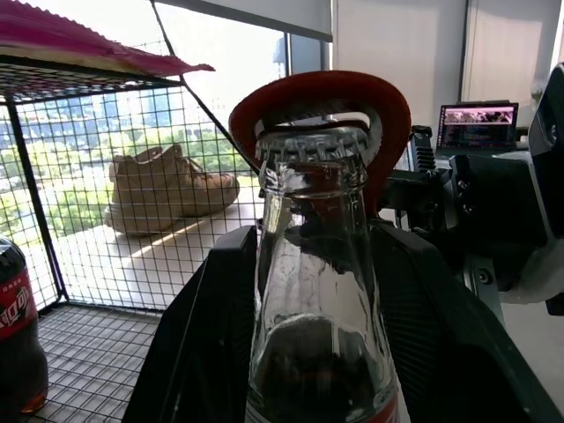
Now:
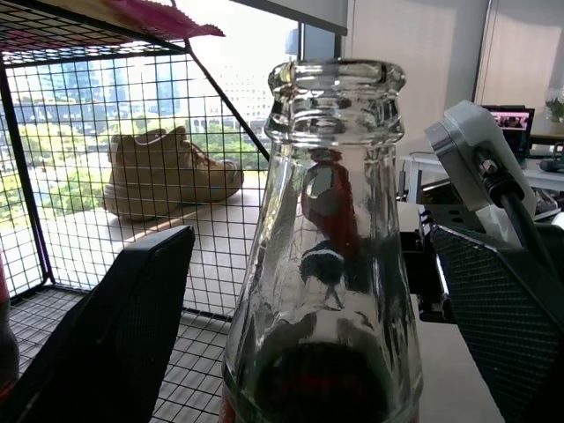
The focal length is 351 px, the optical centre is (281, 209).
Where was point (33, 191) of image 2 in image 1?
[44, 216]
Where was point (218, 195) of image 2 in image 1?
[217, 208]
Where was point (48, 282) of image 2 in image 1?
[63, 299]
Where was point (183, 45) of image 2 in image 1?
[178, 79]
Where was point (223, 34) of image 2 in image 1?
[214, 69]
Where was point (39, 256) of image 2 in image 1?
[53, 275]
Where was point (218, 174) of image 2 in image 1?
[215, 186]
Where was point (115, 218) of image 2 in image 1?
[121, 234]
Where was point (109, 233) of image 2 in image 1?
[118, 250]
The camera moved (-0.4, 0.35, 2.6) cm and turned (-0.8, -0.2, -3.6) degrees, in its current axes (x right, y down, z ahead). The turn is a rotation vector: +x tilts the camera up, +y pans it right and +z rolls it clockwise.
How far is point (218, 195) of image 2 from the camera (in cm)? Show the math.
In image 1: (217, 208)
Lens distortion: small
Corrected for the turn = (217, 208) rotated by (0.8, 0.2, 3.6) degrees = (219, 199)
Disparity in y = 199 - 195 = 4 px, too small to triangulate
Depth: about 59.8 cm
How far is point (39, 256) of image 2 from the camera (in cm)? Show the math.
In image 1: (53, 275)
Lens distortion: small
Corrected for the turn = (53, 275) rotated by (0.8, 0.2, 3.6) degrees = (52, 255)
Disparity in x = 52 - 39 = 13 px
Pixels from centre = 52 - 281 = -229 px
Depth = (focal length * move right - pixels from centre * move ahead) / disparity = (351 * (-0.4) - (-229) * 2.6) / 13 = (-140.4 - (-595.4)) / 13 = 455 / 13 = 35.0 cm
